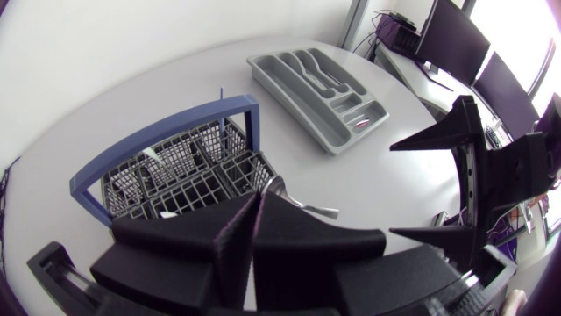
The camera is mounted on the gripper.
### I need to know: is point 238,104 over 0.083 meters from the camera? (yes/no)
yes

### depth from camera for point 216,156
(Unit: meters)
0.252 meters

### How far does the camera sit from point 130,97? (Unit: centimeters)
45.1 centimeters

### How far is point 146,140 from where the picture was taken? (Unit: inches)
5.3 inches

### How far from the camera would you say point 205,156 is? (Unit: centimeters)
24.8 centimeters

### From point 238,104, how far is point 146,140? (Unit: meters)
0.089 meters

